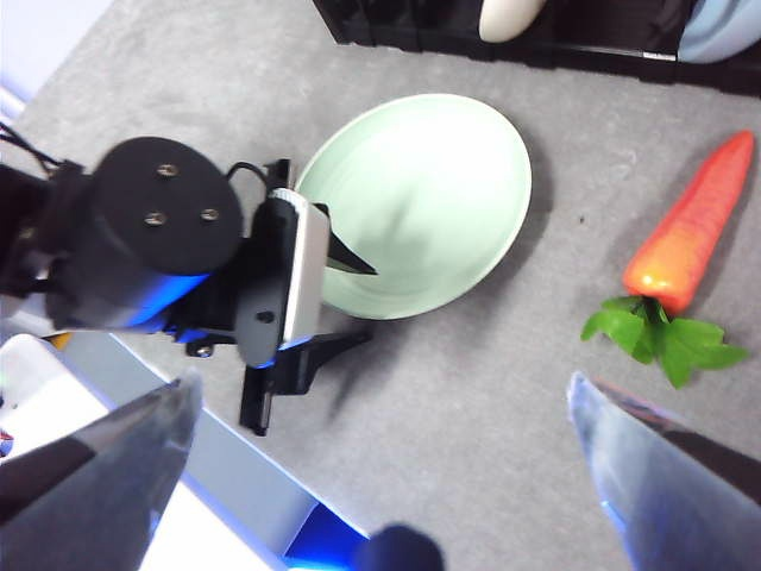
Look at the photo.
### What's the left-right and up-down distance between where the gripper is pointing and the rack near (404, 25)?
Right 15 mm, then up 115 mm

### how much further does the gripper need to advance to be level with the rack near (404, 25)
430 mm

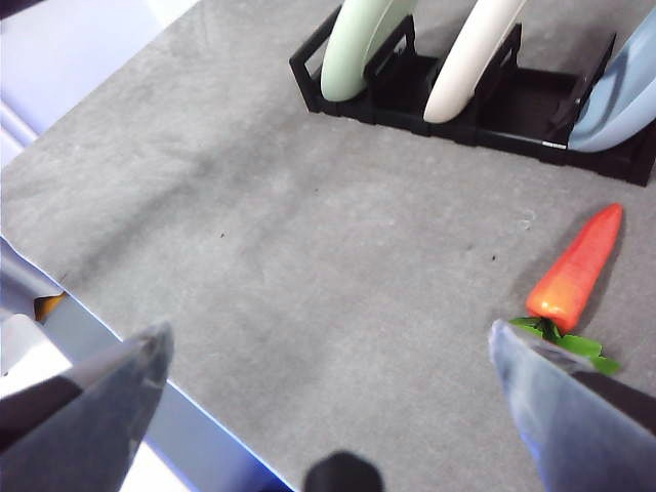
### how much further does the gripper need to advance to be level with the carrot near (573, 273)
214 mm

